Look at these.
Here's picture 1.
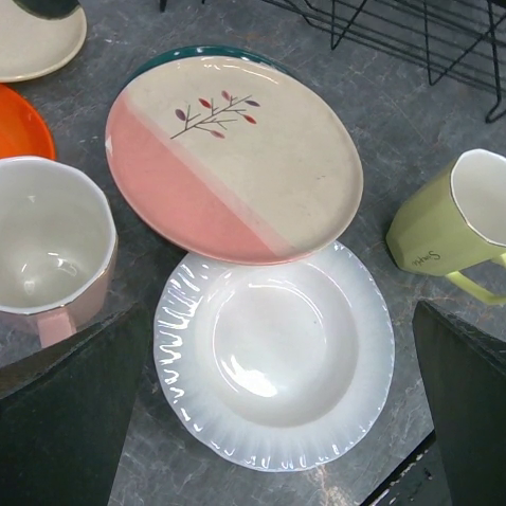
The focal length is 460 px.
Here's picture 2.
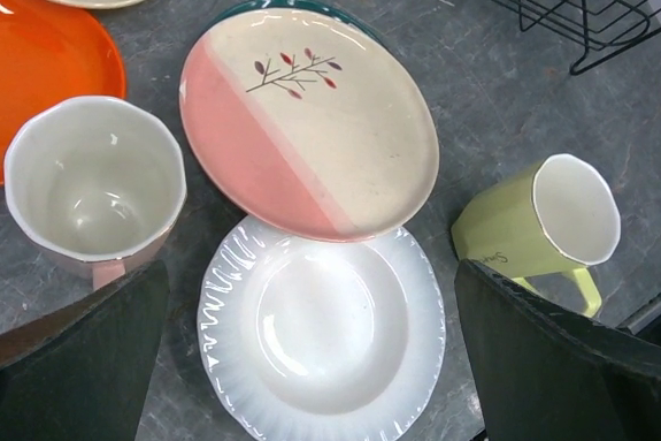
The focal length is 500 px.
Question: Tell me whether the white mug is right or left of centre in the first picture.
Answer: left

